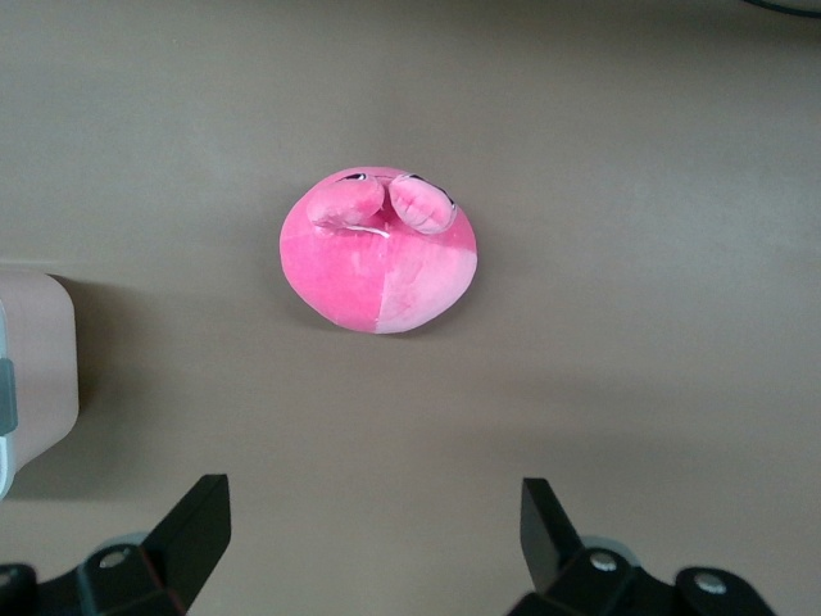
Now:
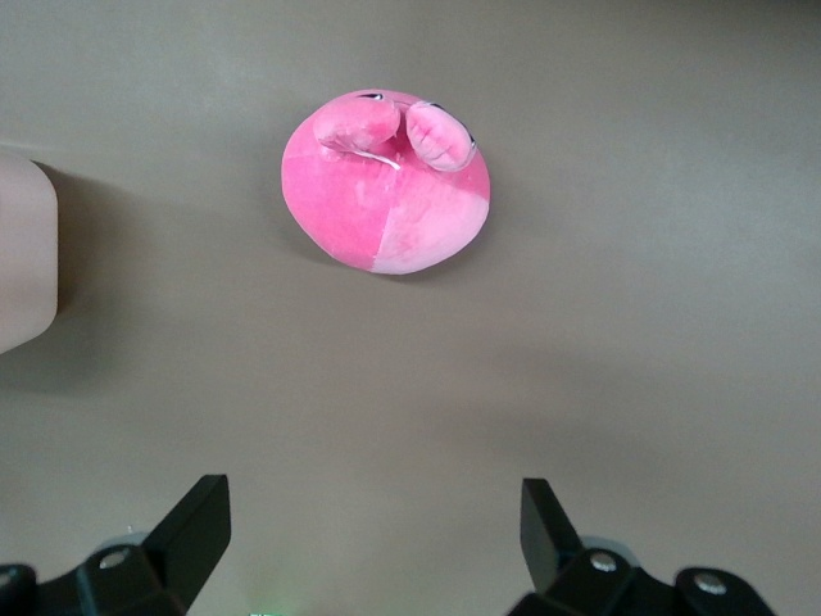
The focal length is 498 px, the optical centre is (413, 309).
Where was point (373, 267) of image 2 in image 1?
[377, 329]
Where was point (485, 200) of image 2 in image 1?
[472, 253]
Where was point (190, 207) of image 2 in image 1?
[197, 295]
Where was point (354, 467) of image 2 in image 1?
[383, 527]
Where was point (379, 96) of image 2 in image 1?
[362, 176]
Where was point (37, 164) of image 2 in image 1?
[52, 276]
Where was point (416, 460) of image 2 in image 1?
[443, 511]
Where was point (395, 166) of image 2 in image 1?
[385, 234]
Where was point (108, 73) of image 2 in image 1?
[112, 185]
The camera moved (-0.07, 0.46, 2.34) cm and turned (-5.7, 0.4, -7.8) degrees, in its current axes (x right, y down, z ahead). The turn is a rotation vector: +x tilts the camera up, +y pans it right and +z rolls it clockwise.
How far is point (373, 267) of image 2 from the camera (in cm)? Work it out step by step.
In image 1: (377, 329)
Lens distortion: small
Corrected for the turn = (377, 329) rotated by (5.7, -0.4, 7.8) degrees = (374, 274)
Shift in y = 274 − 267 = 7 px, too small to triangulate
Depth ≈ 45.2 cm
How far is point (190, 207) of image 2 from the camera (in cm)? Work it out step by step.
In image 1: (197, 295)
Lens distortion: small
Corrected for the turn = (197, 295) rotated by (5.7, -0.4, 7.8) degrees = (198, 215)
Shift in x = 198 − 190 = 8 px, too small to triangulate
Depth ≈ 52.4 cm
